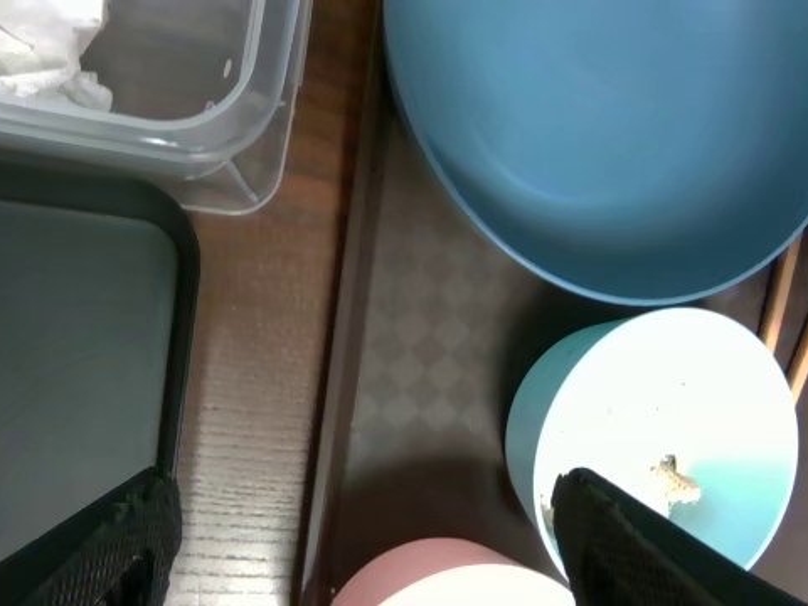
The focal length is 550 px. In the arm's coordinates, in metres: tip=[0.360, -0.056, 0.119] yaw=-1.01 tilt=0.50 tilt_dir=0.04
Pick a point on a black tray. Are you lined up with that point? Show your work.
Black tray: at (12, 270)
Where the gripper would land: (281, 380)
Offset right in the image ≈ -0.094 m
Offset up in the image ≈ 0.042 m
Image right, in the arm's axes = (cos(yaw), sin(yaw)) = (cos(-1.01), sin(-1.01)) = (0.532, -0.847)
Image up, in the arm's axes = (-sin(yaw), cos(yaw)) = (0.847, 0.532)
Move = offset right * image right + offset up * image up = -0.094 * (0.532, -0.847) + 0.042 * (0.847, 0.532) = (-0.014, 0.102) m
Target = tip + move = (0.360, -0.056) + (-0.014, 0.102) = (0.346, 0.046) m
Length of the move = sqrt((-0.014)^2 + 0.102^2) = 0.103 m
Lined up (within 0.02 m)? 0.103 >= 0.02, so no
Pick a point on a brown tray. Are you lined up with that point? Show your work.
Brown tray: at (450, 317)
Where the gripper would land: (281, 380)
Offset right in the image ≈ 0.071 m
Offset up in the image ≈ 0.025 m
Image right, in the arm's axes = (cos(yaw), sin(yaw)) = (cos(-1.01), sin(-1.01)) = (0.532, -0.847)
Image up, in the arm's axes = (-sin(yaw), cos(yaw)) = (0.847, 0.532)
Move = offset right * image right + offset up * image up = 0.071 * (0.532, -0.847) + 0.025 * (0.847, 0.532) = (0.059, -0.047) m
Target = tip + move = (0.360, -0.056) + (0.059, -0.047) = (0.419, -0.103) m
Length of the move = sqrt(0.059^2 + (-0.047)^2) = 0.075 m
Lined up (within 0.02 m)? 0.075 >= 0.02, so no
